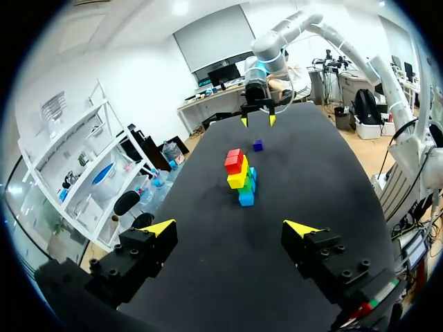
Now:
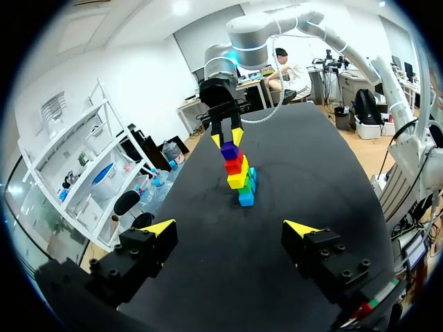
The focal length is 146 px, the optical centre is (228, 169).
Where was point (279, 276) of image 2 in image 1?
[279, 276]
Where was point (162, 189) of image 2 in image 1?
[162, 189]
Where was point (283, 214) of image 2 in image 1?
[283, 214]
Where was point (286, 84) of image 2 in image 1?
[286, 84]
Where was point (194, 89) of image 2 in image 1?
[193, 89]
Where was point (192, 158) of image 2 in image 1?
[192, 158]
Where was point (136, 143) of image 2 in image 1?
[136, 143]
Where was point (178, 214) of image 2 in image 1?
[178, 214]
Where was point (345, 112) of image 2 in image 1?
[345, 112]
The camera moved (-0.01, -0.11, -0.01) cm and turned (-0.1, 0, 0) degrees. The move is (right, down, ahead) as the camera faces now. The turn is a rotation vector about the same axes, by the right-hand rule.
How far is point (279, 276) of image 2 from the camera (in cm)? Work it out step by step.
Same point in image 1: (279, 276)
Lens distortion: too large to triangulate
Depth: about 20.7 cm
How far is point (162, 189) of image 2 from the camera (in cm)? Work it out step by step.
Same point in image 1: (162, 189)
Lens distortion: too large to triangulate
Depth: about 125.6 cm
